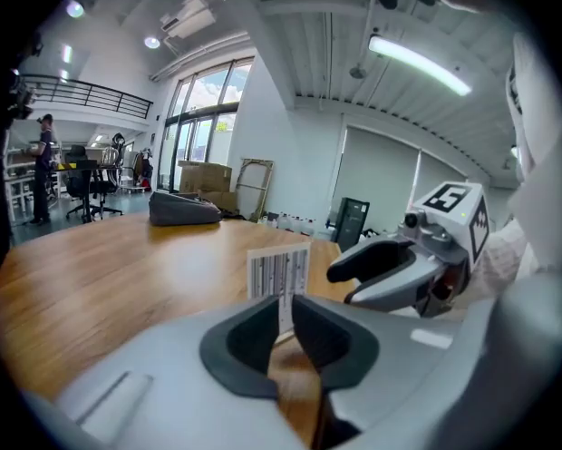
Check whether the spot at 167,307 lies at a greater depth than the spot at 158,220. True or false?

False

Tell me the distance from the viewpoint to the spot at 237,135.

2659mm

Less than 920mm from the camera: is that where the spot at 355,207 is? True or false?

False

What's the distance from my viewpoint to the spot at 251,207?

2702mm

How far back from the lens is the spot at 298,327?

91mm

